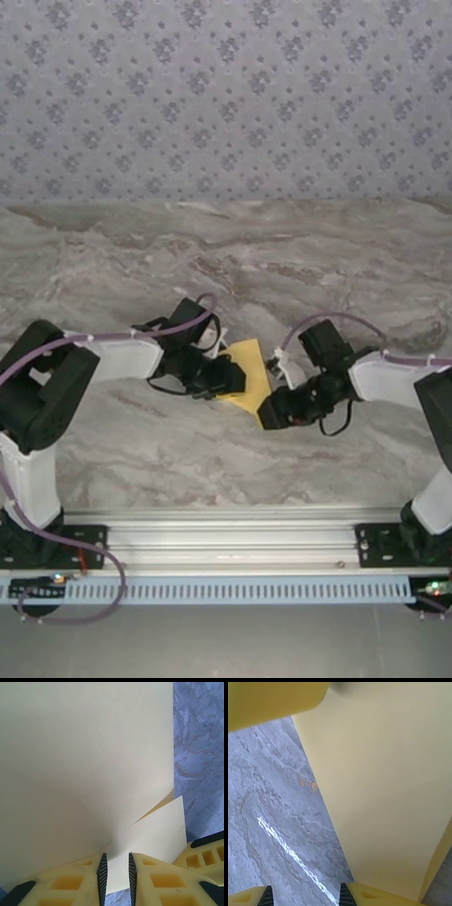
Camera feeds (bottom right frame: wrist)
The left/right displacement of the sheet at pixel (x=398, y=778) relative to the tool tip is 2.8 cm right.
